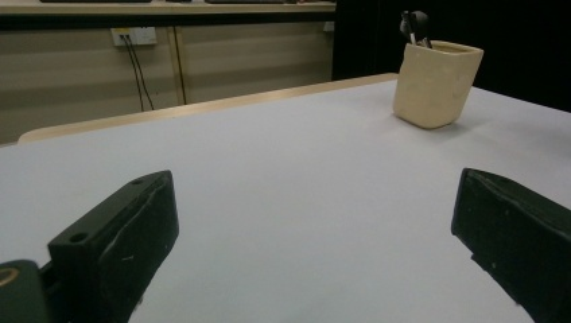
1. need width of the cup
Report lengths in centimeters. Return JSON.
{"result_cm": 9.5}
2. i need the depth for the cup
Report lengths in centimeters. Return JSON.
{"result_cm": 38.6}
